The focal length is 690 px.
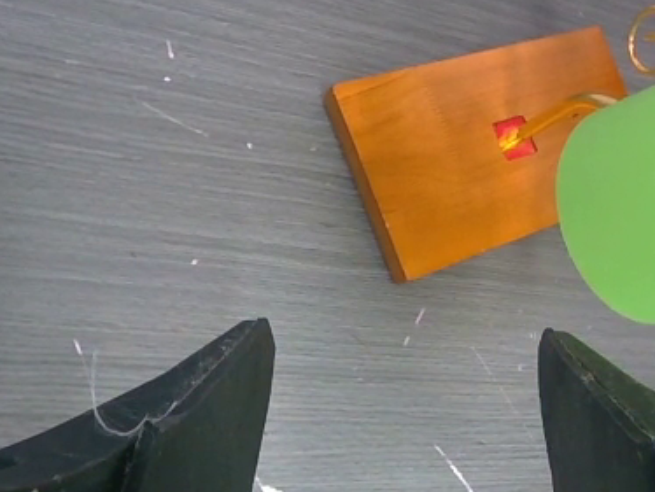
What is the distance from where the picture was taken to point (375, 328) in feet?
1.295

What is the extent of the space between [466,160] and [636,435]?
1.120ft

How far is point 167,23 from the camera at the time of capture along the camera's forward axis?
0.395 meters

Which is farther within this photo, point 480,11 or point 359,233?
point 480,11

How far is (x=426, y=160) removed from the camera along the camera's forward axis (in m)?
0.403

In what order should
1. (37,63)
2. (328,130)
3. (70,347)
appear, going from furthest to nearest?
(328,130) > (37,63) > (70,347)

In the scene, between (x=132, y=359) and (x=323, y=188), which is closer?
(x=132, y=359)

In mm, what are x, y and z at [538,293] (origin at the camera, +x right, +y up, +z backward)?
(136, -31, -431)

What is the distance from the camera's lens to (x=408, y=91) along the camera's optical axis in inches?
16.08

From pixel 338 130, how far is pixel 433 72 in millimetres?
71

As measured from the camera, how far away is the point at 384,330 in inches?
15.58

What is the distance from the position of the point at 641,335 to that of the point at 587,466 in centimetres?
38.9

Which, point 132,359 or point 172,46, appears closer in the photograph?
point 132,359

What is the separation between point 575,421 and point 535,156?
34.0 centimetres

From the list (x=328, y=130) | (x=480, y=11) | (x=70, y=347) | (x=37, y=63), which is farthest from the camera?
(x=480, y=11)

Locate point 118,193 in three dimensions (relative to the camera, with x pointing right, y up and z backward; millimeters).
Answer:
(-107, 27, -369)

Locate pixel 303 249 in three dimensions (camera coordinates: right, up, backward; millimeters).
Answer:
(-12, -2, -391)

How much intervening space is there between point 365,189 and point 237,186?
0.071 metres

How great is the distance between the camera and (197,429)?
100mm

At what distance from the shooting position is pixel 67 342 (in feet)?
1.142

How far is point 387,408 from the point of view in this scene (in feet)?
1.270

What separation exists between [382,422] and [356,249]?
100mm

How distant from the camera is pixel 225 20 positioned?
0.406 metres
